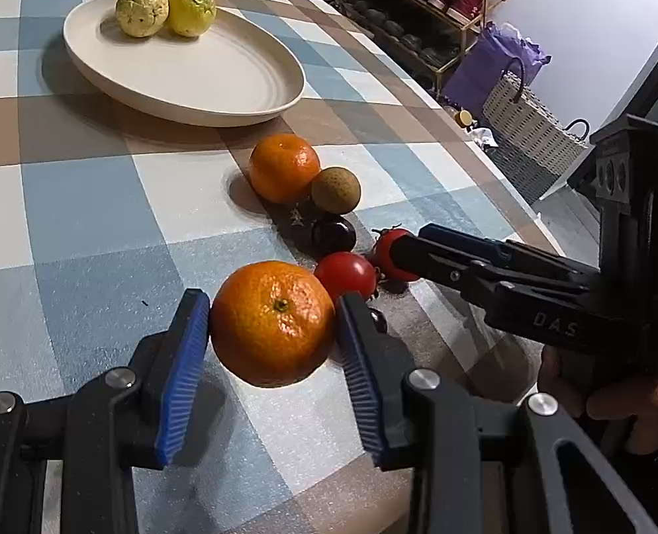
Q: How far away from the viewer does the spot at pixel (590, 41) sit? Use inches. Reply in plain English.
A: The spot at pixel (590, 41) has a depth from the camera of 49.3 inches.
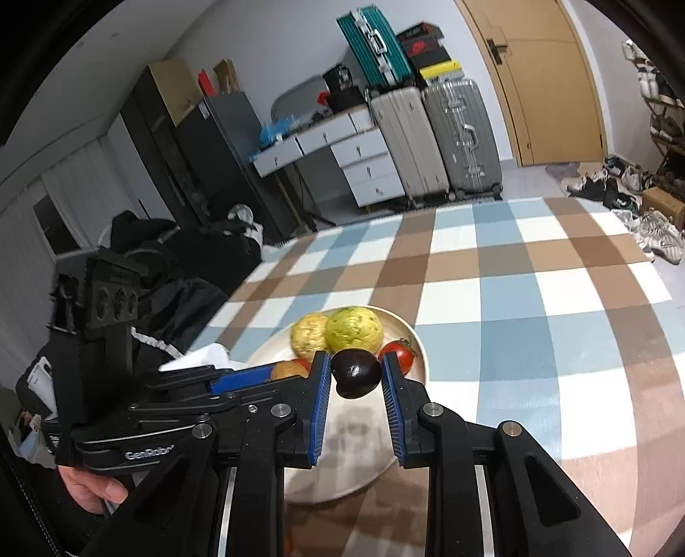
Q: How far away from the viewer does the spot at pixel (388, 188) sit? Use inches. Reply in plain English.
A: The spot at pixel (388, 188) has a depth from the camera of 62.1 inches.
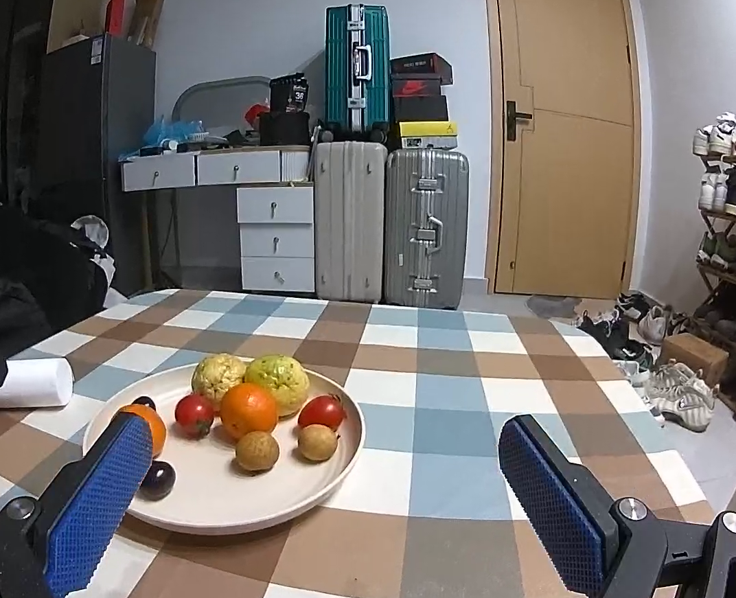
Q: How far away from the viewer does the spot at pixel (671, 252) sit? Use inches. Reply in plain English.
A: The spot at pixel (671, 252) has a depth from the camera of 74.6 inches.
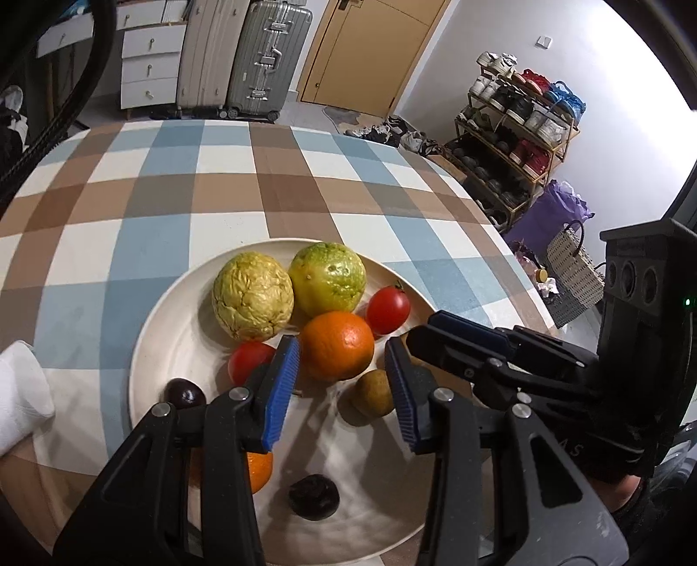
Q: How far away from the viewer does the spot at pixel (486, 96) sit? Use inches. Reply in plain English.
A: The spot at pixel (486, 96) has a depth from the camera of 45.1 inches.
